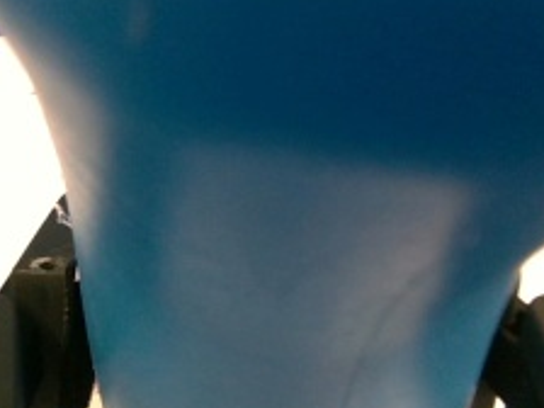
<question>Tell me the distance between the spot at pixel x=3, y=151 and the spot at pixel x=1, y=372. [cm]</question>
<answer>19.8 cm</answer>
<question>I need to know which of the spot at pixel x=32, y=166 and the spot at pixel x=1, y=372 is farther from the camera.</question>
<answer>the spot at pixel x=32, y=166</answer>
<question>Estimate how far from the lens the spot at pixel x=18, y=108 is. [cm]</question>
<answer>25.2 cm</answer>
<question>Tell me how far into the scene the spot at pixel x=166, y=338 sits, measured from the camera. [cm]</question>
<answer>6.4 cm</answer>
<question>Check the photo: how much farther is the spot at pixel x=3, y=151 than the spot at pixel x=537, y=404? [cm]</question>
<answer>15.4 cm</answer>
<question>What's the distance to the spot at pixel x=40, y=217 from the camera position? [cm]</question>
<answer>20.0 cm</answer>
